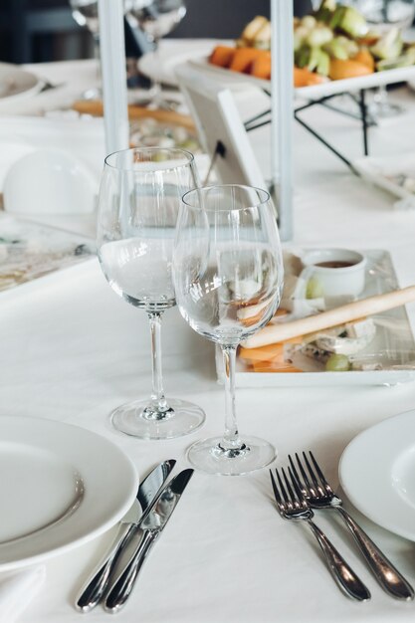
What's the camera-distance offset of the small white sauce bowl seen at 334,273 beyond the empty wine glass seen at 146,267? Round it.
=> Approximately 23 cm
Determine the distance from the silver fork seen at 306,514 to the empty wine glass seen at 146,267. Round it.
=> Approximately 27 cm
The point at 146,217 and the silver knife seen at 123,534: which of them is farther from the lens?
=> The point at 146,217
